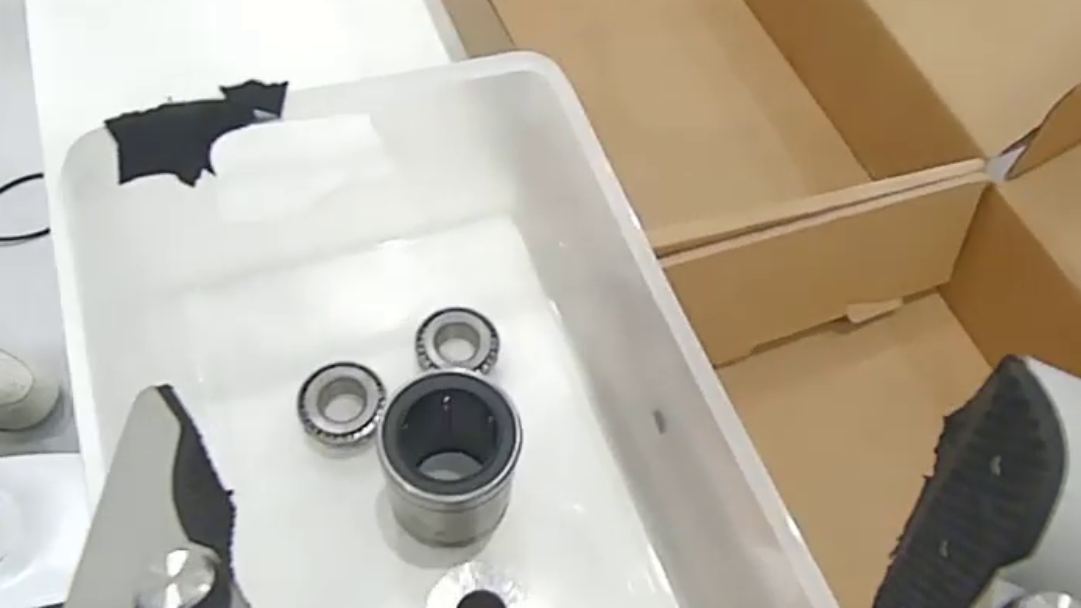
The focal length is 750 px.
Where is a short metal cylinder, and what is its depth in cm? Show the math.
Position in the image: (446, 427)
Opposite edges: (380, 459), (517, 459)
Size in the image = 517 - 380 = 137 px
Actual size: about 4.8 cm
Depth = focal length * actual size / size in the image = 750 * 4.8 / 137 = 26.3 cm
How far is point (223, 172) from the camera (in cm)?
30.4
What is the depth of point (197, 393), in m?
0.330
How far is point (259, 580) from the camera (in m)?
0.298
